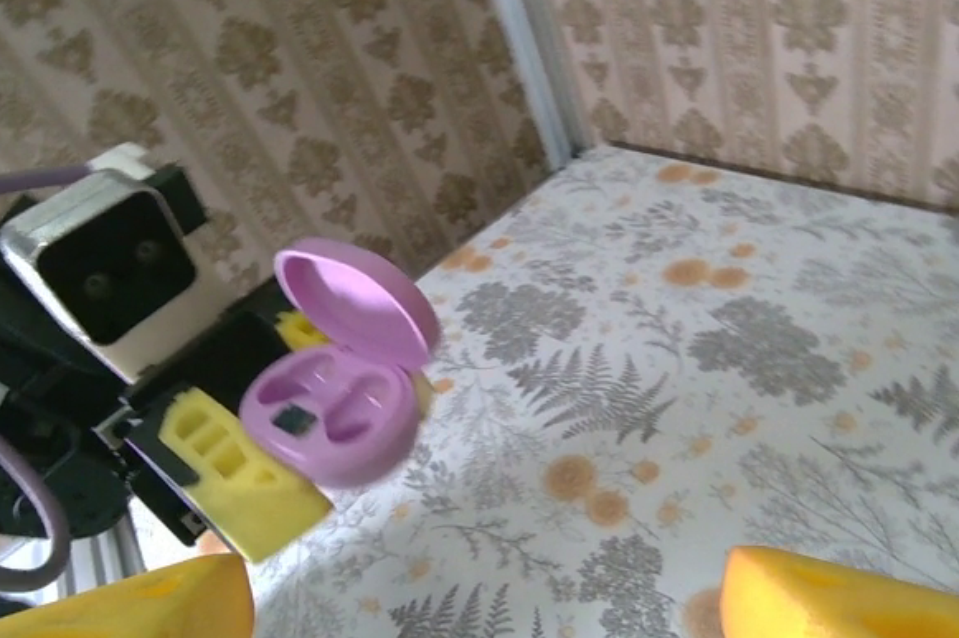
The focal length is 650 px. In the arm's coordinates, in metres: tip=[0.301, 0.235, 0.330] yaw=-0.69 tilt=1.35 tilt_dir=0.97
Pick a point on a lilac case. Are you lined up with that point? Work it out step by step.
Lilac case: at (332, 411)
Where the gripper would land, going straight down: below the picture
Gap right in the picture ≈ -0.052 m
Gap up in the picture ≈ 0.076 m
Picture right, in the arm's axes = (cos(yaw), sin(yaw)) = (cos(-0.69), sin(-0.69)) = (0.771, -0.637)
Picture up, in the arm's axes = (-sin(yaw), cos(yaw)) = (0.637, 0.771)
Move = gap right × picture right + gap up × picture up = -0.052 × (0.771, -0.637) + 0.076 × (0.637, 0.771) = (0.008, 0.092) m
New position = tip + move = (0.301, 0.235) + (0.008, 0.092) = (0.309, 0.327) m
Distance to move = √(0.008² + 0.092²) = 0.092 m
Lined up (within 0.02 m)? 0.092 ≥ 0.02, so no
